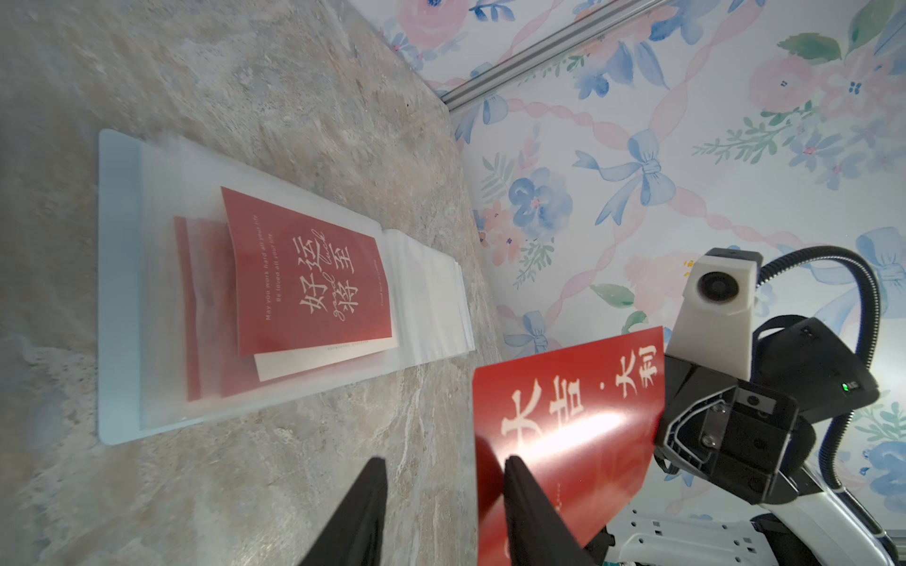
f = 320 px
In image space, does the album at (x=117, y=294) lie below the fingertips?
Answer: No.
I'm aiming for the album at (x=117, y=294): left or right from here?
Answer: Looks like left.
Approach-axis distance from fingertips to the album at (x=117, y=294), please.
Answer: About 7.1 centimeters along the axis.
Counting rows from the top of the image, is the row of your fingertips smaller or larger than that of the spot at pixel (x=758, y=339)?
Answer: The row number is larger for the fingertips.
